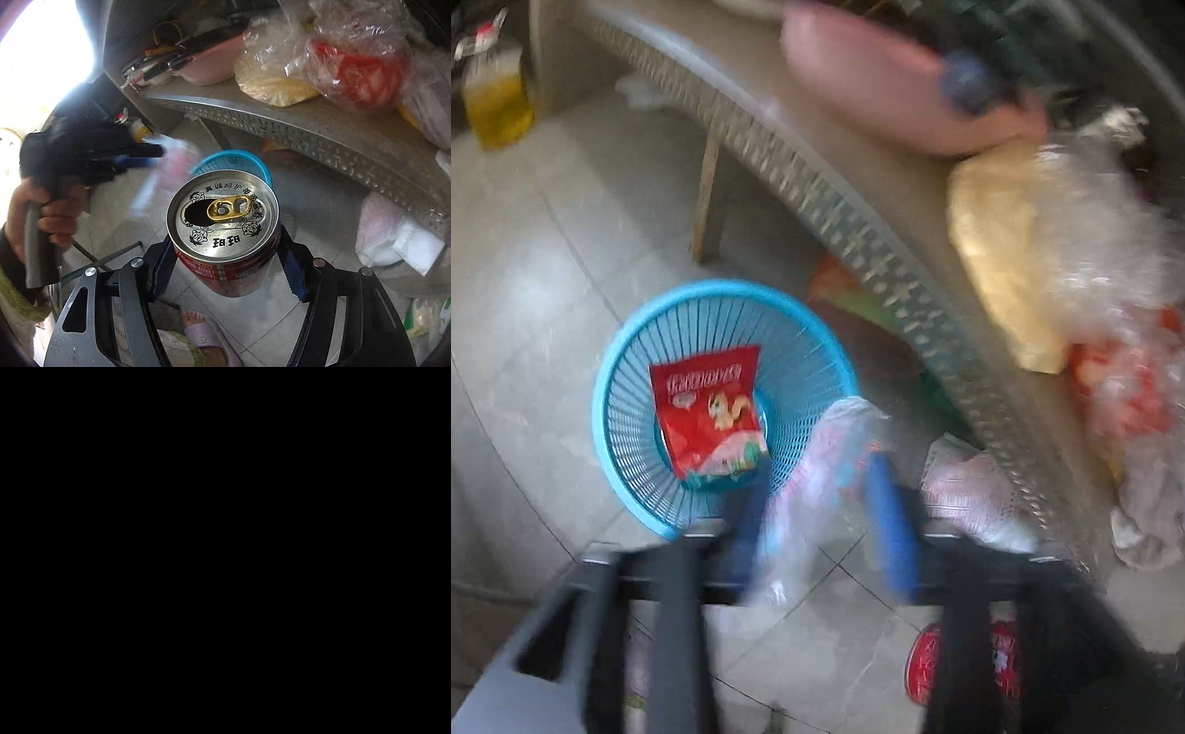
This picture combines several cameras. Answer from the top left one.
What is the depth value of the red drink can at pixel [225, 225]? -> Close to 9.0 centimeters.
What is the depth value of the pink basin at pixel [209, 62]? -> Close to 30.8 centimeters.
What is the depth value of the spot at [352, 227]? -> Close to 43.1 centimeters.
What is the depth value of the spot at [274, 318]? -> Close to 39.6 centimeters.
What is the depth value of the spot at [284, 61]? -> Close to 21.7 centimeters.
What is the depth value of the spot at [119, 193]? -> Close to 102.3 centimeters.
